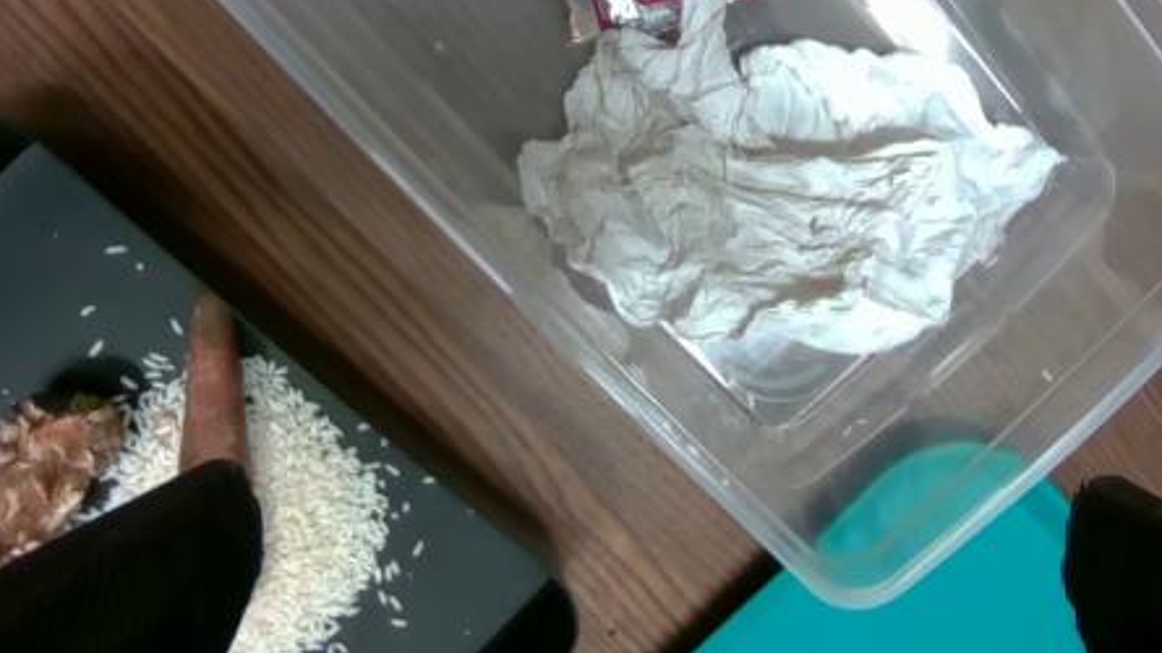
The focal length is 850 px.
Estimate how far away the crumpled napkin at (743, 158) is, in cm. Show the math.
Physical span: about 15.6 cm
Opposite edges: (595, 46), (949, 314)
Span in the image = sqrt((949 - 595)^2 + (314 - 46)^2) = 444 px
Distance = focal length * physical span / span in the image = 850 * 15.6 / 444 = 29.9 cm
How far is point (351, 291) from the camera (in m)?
0.313
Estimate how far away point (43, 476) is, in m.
0.286
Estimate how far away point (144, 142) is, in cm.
29.8
